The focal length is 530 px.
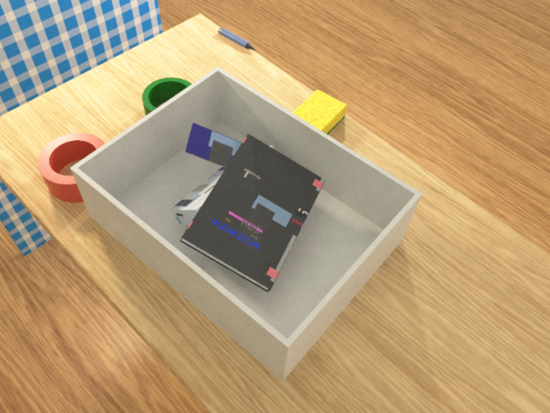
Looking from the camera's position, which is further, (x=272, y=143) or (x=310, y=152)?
(x=272, y=143)

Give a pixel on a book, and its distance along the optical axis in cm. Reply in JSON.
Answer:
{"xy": [254, 213], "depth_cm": 77.6}

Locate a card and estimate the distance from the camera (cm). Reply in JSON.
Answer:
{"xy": [211, 145], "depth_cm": 81.0}

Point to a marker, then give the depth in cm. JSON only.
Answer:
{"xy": [235, 38], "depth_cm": 111.5}

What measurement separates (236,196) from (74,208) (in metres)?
0.28

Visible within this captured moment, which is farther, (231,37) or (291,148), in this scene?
(231,37)

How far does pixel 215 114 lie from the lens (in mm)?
960

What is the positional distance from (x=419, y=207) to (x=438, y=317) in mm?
197

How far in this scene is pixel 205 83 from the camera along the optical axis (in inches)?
34.87

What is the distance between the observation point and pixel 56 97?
1007 mm

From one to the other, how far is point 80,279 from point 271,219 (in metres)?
0.90

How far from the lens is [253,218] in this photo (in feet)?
2.53

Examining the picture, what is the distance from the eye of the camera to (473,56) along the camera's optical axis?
2.13 metres

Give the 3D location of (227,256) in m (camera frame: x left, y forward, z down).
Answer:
(0.066, 0.735, 0.068)

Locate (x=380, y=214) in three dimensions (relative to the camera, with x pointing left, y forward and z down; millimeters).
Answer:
(-166, 837, 12)

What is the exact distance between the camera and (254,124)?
91.8cm

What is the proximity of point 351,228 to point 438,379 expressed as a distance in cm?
26.0

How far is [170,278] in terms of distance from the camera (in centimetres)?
76.3

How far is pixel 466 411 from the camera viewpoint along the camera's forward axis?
2.292 ft

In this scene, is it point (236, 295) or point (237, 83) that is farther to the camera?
point (237, 83)
